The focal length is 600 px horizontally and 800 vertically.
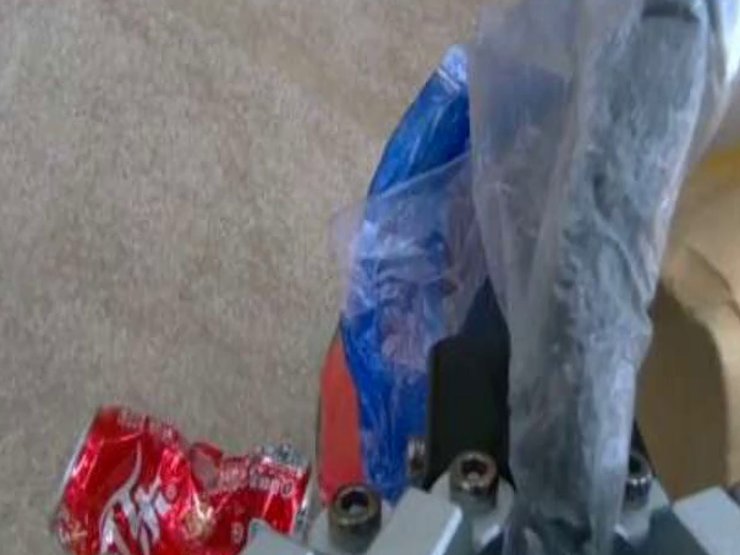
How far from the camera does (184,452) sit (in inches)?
13.50

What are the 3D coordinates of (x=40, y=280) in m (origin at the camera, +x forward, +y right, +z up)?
(0.393, -0.197, -0.002)

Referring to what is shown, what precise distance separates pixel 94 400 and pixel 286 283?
147mm

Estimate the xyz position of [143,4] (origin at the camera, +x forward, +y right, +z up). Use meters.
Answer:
(0.519, -0.178, 0.163)

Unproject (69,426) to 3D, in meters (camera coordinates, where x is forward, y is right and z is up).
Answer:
(0.366, -0.170, -0.065)

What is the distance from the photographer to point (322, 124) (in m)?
0.560

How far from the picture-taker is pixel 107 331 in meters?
0.398

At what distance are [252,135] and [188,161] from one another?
0.060 metres

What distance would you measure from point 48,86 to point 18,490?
0.705ft

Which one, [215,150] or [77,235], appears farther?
[215,150]

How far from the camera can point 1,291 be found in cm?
38.1

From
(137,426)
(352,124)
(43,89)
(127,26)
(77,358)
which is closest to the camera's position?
(137,426)

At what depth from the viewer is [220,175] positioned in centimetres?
48.6

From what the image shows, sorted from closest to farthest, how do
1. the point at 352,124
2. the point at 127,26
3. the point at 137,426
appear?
the point at 137,426 < the point at 127,26 < the point at 352,124

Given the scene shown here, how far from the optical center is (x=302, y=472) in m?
0.359

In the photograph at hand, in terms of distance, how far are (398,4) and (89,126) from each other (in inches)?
14.27

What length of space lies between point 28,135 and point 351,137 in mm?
250

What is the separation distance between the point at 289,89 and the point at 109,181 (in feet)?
0.573

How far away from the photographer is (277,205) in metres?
0.498

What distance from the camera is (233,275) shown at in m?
0.454

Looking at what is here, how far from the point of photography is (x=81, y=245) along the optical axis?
0.413 meters

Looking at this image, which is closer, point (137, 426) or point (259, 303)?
point (137, 426)

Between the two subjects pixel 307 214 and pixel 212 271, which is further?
pixel 307 214
